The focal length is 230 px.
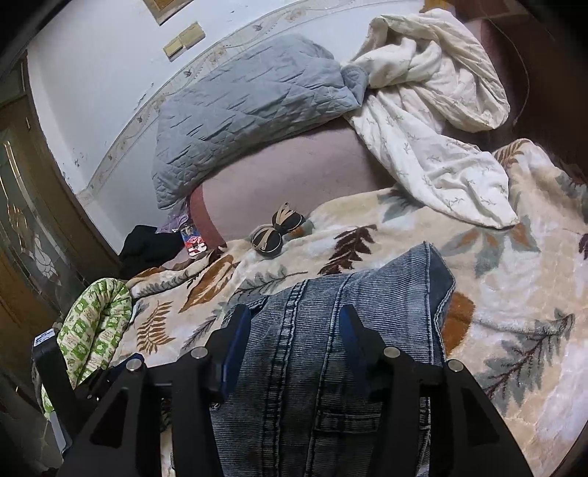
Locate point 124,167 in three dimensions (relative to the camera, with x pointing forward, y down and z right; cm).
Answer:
(80.0, -40.4, -80.7)

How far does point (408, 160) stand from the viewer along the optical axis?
0.326 meters

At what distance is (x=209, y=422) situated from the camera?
4.8cm

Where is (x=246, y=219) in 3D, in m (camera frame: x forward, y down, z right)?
(0.546, -0.080, -0.117)

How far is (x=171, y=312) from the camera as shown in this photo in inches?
17.17

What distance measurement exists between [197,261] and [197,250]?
0.112 meters

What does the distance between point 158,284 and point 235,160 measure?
1.257ft

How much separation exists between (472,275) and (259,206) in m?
0.454

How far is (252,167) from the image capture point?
0.507m

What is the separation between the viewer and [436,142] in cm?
29.4

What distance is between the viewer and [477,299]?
0.554 feet

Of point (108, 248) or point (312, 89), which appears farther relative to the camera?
point (108, 248)

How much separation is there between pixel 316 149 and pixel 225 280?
33.2 cm

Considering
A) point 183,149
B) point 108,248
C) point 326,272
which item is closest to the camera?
point 326,272

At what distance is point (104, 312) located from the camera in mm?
453

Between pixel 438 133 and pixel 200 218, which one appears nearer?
pixel 438 133

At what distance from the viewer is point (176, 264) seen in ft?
1.957

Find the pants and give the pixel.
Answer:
[330,367]
